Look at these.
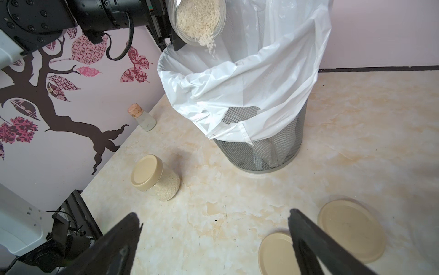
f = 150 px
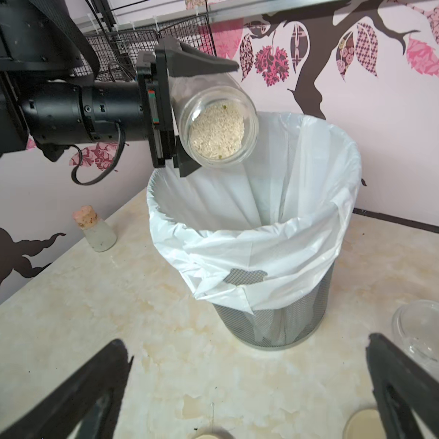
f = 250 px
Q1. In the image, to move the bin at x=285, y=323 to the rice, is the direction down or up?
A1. Up.

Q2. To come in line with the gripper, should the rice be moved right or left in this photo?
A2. Right.

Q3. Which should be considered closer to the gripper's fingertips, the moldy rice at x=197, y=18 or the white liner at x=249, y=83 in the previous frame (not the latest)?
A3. The white liner.

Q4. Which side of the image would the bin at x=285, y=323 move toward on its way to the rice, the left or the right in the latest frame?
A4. Left.

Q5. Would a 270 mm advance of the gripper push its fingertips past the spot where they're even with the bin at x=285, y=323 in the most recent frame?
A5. Yes.

